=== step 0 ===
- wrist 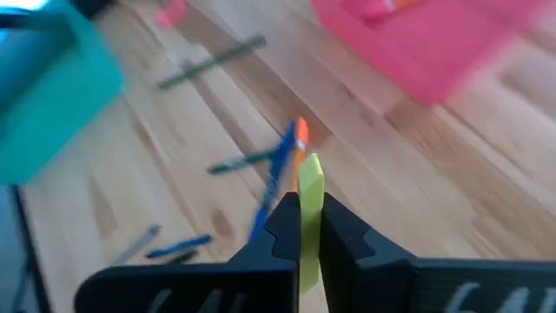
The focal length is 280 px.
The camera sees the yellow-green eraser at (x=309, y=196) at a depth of 9 centimetres.
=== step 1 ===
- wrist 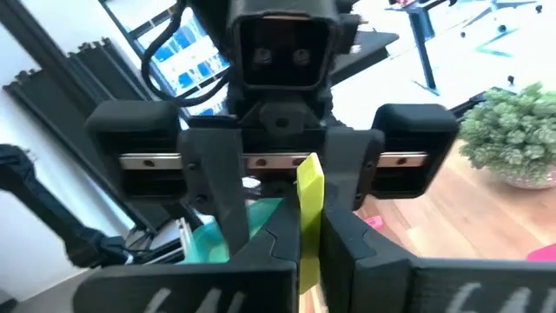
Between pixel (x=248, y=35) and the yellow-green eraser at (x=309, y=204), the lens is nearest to the yellow-green eraser at (x=309, y=204).
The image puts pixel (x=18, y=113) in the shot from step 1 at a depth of 229 centimetres.
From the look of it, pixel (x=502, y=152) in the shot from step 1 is 38 centimetres from the camera.
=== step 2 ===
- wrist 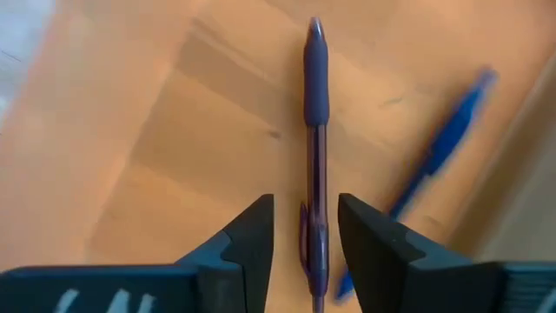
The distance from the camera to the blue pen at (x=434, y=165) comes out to 15 centimetres.
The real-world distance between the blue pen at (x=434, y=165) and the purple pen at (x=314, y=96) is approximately 8 centimetres.
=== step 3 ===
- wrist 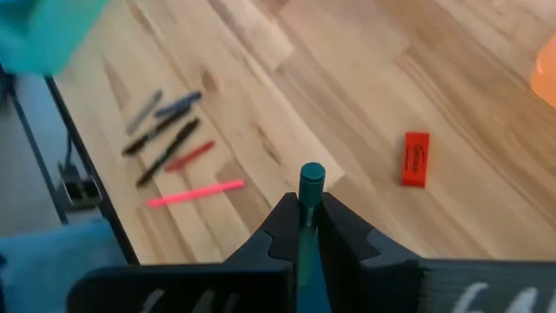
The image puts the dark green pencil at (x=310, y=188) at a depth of 9 centimetres.
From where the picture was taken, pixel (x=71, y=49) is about 49 centimetres away.
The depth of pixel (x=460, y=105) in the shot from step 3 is 25 centimetres.
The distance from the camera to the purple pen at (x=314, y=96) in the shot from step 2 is 12 centimetres.
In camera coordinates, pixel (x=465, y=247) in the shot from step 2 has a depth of 16 centimetres.
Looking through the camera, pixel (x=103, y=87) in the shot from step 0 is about 40 centimetres away.
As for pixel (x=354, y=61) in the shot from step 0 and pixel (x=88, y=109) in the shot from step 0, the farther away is pixel (x=88, y=109) in the shot from step 0.
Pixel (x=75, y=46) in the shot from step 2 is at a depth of 11 centimetres.
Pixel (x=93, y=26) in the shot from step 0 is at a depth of 46 centimetres.
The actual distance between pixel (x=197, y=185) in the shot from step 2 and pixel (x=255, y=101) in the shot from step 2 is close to 5 centimetres.
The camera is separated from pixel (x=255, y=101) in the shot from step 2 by 13 centimetres.
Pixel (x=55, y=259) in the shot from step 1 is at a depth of 270 centimetres.
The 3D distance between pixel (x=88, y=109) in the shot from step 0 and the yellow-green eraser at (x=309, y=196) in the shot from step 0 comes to 44 centimetres.
